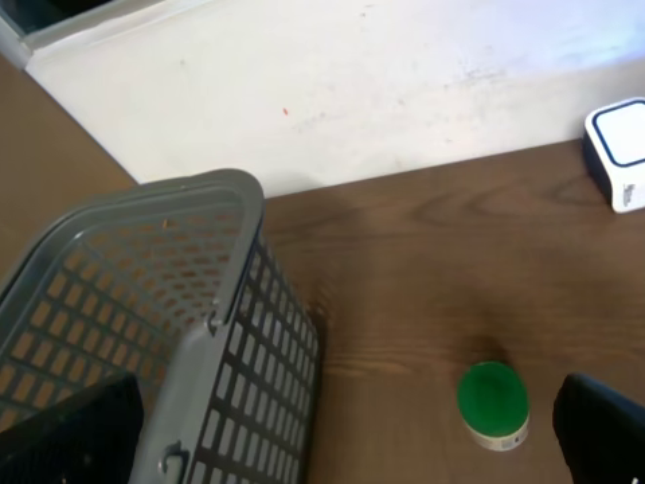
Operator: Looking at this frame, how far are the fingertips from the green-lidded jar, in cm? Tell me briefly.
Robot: I estimate 36.7 cm.
